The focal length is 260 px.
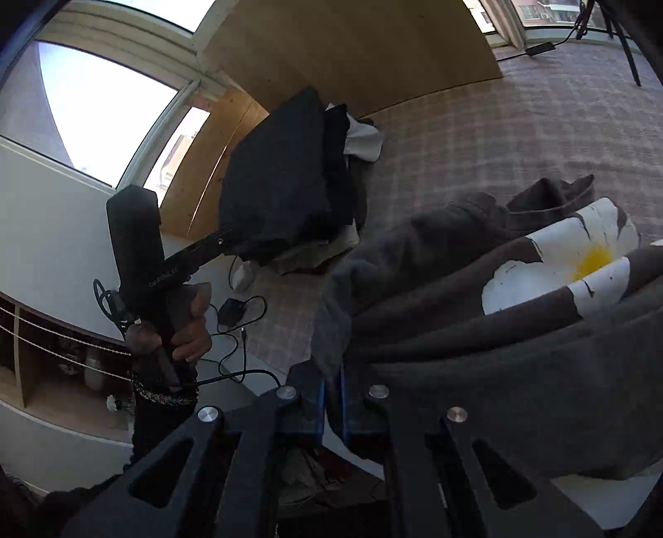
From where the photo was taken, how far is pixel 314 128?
32.6cm

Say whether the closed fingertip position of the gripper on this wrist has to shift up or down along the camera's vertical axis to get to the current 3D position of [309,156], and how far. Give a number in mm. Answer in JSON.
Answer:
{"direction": "up", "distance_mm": 197}

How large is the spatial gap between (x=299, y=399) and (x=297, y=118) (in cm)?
39.3

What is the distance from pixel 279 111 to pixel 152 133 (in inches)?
13.75

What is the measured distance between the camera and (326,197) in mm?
304

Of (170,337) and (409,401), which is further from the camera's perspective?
(170,337)

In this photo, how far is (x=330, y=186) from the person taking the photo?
31.6 centimetres

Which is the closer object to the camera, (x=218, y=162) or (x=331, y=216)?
(x=331, y=216)

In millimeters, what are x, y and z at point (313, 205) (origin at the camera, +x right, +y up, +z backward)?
(-24, 86, -302)

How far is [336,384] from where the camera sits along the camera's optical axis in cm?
8.9

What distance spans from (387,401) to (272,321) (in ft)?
1.327

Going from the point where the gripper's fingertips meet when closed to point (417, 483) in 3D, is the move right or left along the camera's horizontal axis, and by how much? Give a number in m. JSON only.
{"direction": "right", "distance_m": 0.018}

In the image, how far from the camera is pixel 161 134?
44.0 centimetres

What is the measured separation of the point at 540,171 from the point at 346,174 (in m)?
0.254

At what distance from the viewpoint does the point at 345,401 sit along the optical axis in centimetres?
7.5

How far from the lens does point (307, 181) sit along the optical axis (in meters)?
0.309

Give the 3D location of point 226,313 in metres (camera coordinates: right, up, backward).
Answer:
(-0.238, -0.084, -0.530)

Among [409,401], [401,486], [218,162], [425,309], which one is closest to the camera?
[401,486]

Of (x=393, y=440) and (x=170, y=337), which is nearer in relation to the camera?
(x=393, y=440)

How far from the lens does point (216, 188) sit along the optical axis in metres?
0.530

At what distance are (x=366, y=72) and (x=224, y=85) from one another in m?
0.407

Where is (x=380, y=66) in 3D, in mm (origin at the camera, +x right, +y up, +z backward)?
(83, 374, -336)

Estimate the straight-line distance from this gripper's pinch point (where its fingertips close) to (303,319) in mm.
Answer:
277

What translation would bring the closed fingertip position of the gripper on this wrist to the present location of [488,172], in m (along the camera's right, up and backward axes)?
(0.188, 0.163, -0.121)

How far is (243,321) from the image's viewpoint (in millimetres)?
526

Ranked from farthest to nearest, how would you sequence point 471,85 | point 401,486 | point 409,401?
point 471,85, point 409,401, point 401,486

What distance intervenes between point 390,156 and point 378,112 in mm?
154
